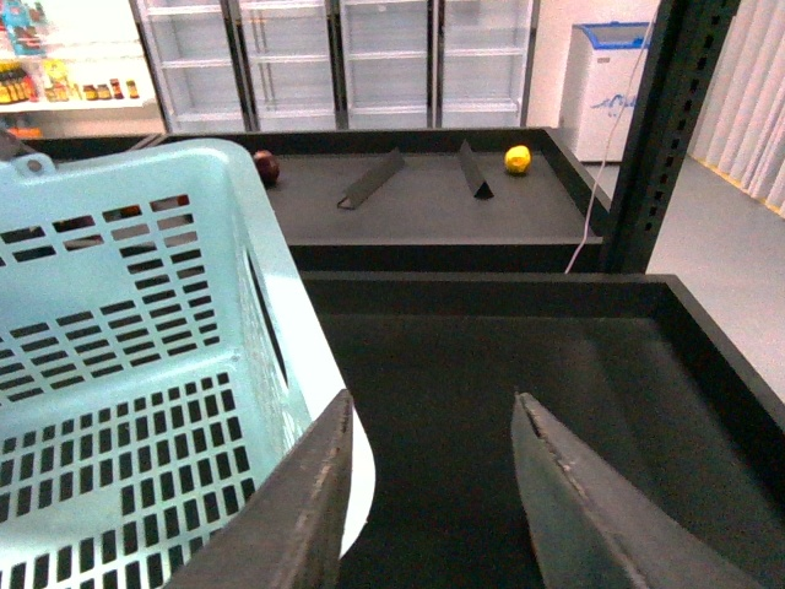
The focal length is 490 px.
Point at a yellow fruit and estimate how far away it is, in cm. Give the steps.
Position in the image: (518, 158)
Edges: (517, 145), (517, 176)
Size in the image = 176 - 145 = 31 px
Physical size ≈ 8.0 cm
Depth = focal length × physical size / size in the image = 490 × 8.0 / 31 = 126.5 cm
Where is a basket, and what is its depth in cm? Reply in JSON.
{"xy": [124, 308], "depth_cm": 36.3}
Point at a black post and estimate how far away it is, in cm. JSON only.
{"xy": [669, 136], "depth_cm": 66.2}
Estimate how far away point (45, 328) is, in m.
0.350
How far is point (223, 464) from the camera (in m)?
0.360
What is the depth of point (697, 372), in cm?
67.5
